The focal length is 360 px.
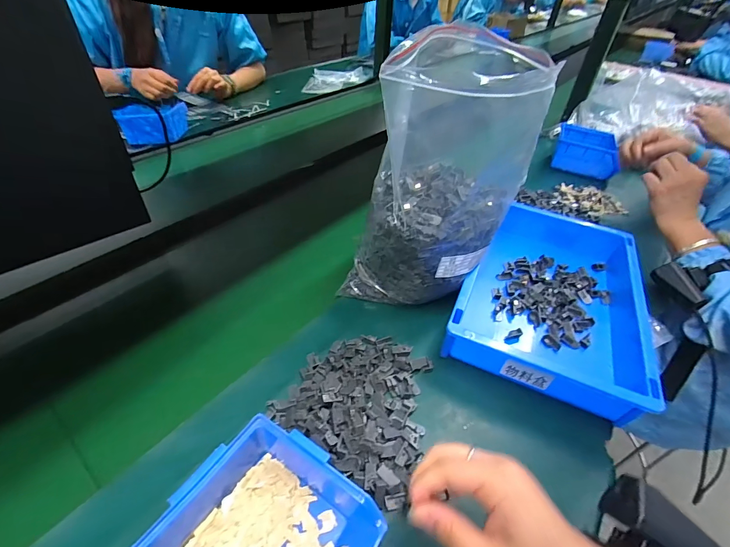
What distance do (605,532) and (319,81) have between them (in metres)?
1.40

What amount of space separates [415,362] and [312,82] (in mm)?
1199

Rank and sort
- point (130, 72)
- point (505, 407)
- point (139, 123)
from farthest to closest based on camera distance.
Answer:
point (130, 72) → point (139, 123) → point (505, 407)

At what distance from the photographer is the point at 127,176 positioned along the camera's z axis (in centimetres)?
52.7

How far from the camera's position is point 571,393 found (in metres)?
0.37

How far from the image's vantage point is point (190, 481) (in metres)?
0.27

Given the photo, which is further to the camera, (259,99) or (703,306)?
(259,99)

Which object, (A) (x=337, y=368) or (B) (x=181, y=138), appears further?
(B) (x=181, y=138)

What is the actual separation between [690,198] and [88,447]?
0.86 meters

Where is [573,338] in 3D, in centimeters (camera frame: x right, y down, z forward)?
(26.0, 8.1, 44.8)

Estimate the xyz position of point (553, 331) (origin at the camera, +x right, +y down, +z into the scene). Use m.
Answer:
(0.241, 0.075, 0.457)

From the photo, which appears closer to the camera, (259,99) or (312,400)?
(312,400)

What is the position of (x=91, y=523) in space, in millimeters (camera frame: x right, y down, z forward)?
(-230, 210, 301)

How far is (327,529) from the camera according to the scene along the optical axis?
30.1 centimetres

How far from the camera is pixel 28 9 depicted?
0.40 m

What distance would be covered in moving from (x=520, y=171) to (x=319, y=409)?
349 millimetres

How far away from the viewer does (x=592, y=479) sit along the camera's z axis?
0.36 meters

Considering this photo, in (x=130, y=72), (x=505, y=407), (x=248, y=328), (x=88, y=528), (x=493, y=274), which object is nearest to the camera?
(x=88, y=528)

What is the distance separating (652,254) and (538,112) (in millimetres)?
462

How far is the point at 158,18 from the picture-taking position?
1.06 m

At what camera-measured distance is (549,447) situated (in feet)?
1.24

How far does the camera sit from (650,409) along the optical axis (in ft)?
1.10

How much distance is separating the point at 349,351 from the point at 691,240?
1.784ft
